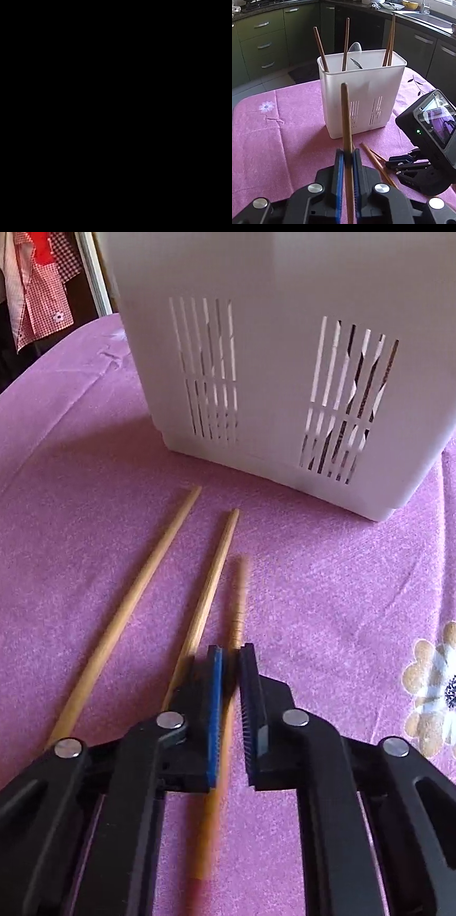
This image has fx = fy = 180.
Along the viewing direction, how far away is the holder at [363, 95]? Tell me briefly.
Estimated at 11.4 inches.
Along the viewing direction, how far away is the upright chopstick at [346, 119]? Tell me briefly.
Estimated at 5.4 inches.
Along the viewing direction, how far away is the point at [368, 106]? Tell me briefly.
Estimated at 12.3 inches.
